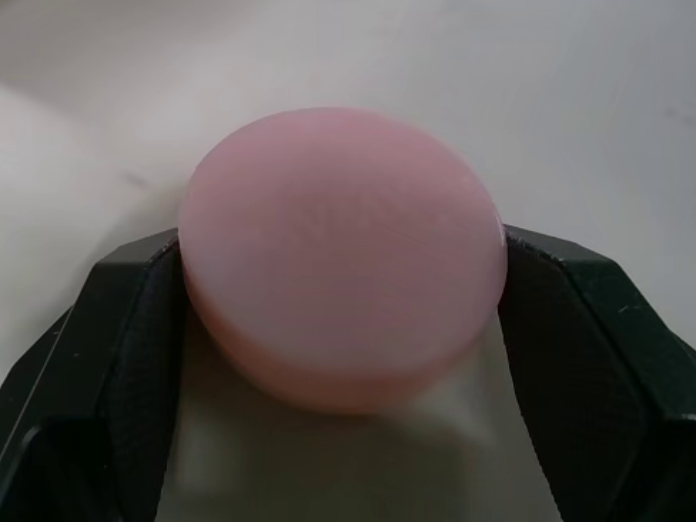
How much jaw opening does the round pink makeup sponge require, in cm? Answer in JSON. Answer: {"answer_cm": 5.4}
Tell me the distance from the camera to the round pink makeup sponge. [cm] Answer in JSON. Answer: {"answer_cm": 8.5}
